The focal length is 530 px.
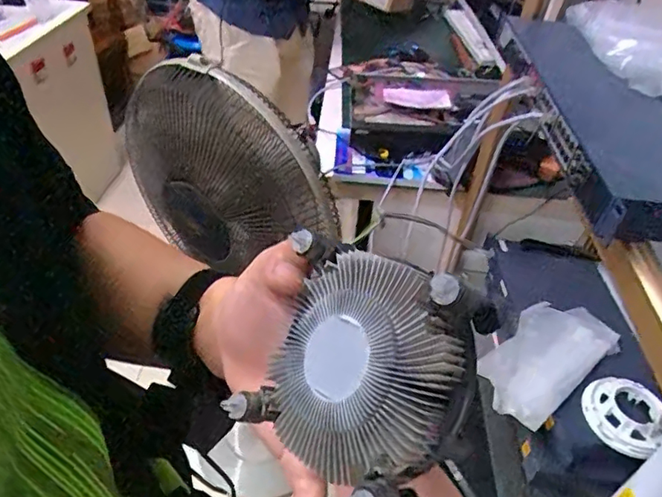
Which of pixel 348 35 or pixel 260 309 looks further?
pixel 348 35

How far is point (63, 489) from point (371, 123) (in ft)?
3.214

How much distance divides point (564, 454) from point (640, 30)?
57.8cm

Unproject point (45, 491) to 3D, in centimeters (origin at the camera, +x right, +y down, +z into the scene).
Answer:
(-12.7, 10.9, 23.8)

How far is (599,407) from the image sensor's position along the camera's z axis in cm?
77.0

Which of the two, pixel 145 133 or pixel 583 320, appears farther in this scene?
pixel 583 320

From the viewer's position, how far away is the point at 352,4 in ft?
5.404

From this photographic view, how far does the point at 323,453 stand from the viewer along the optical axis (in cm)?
19.8

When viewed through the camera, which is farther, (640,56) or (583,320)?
(583,320)

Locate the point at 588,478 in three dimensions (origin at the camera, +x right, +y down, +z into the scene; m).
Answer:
(0.370, 0.330, 0.766)

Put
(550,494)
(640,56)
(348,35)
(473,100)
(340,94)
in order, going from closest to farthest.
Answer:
(640,56) → (550,494) → (473,100) → (340,94) → (348,35)

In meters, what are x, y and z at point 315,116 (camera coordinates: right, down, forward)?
(-0.037, -0.323, 1.305)

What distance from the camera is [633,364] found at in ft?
2.721

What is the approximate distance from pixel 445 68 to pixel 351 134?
1.899ft

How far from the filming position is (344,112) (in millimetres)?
1268

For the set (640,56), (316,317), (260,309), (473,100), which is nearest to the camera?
(316,317)

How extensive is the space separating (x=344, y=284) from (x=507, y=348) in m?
0.688

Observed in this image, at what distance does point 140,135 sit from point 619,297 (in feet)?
2.779

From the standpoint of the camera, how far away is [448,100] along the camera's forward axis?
109.1cm

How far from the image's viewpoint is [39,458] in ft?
0.778

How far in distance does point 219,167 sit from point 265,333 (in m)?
0.520

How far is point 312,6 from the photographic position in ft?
5.395

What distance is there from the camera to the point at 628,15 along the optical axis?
0.599 m
